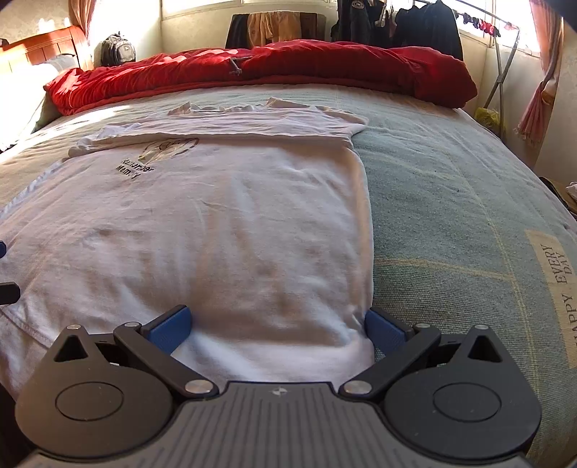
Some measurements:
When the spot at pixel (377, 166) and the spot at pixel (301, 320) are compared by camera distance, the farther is the spot at pixel (377, 166).
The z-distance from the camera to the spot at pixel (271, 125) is 12 in.
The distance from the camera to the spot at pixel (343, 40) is 45 in.
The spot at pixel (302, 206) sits 8 in from the camera.
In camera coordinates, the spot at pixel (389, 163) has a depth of 10 in.
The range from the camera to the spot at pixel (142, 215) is 8 in.
